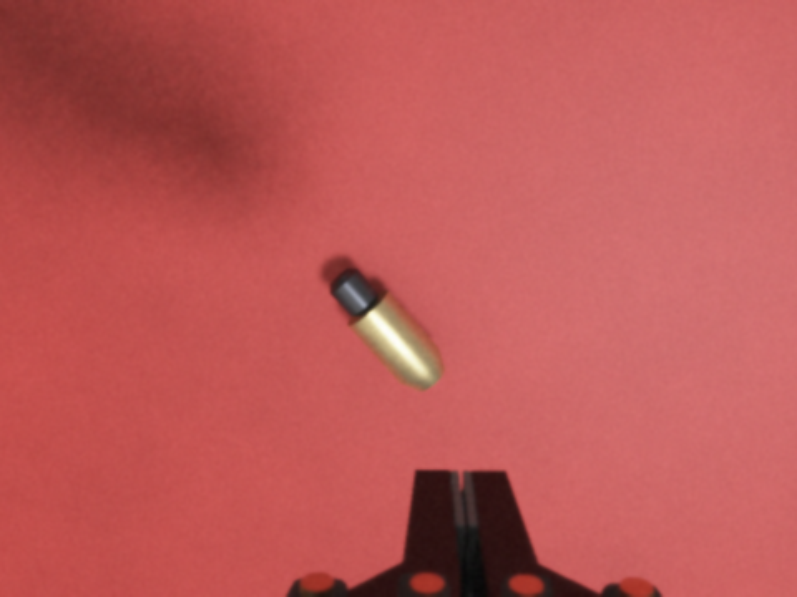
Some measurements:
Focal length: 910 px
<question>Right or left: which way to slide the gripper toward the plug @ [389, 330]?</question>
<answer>Hmm, left.</answer>
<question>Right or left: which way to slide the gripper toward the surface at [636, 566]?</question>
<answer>Hmm, right.</answer>
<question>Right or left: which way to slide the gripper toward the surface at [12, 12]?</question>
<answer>Hmm, left.</answer>
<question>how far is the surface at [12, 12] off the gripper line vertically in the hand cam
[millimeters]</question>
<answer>Target offset 92 mm up.</answer>
